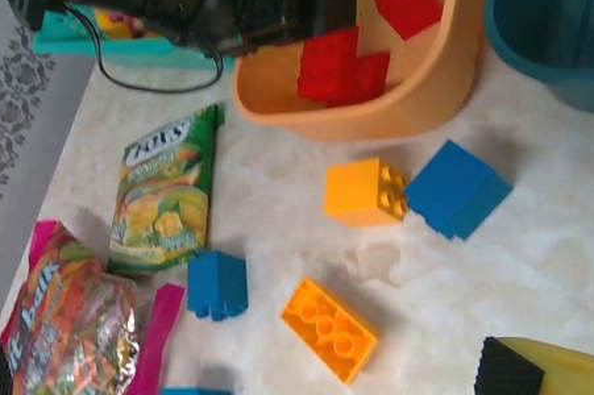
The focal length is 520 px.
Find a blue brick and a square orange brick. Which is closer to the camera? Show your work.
Blue brick: pixel (456, 187), depth ≈ 26.7 cm
Square orange brick: pixel (364, 190), depth ≈ 30.6 cm
Depths: 26.7 < 30.6
Closer: blue brick
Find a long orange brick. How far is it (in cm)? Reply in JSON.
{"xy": [328, 331], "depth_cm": 30.7}
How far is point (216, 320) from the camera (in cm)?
38.7
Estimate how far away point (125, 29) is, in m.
0.573
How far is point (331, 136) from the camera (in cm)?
34.9
